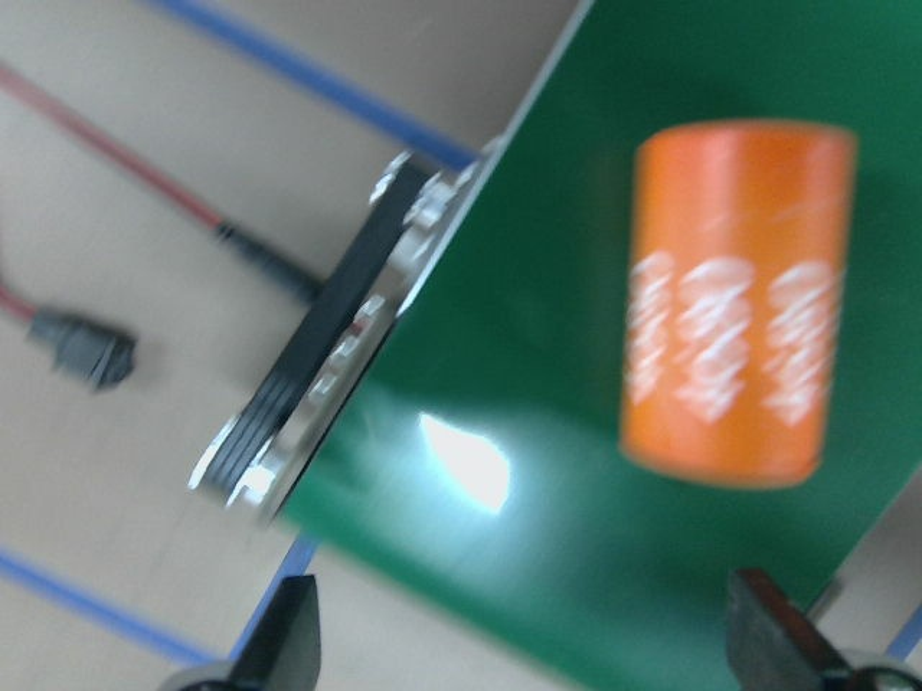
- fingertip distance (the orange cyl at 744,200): 10.3 centimeters
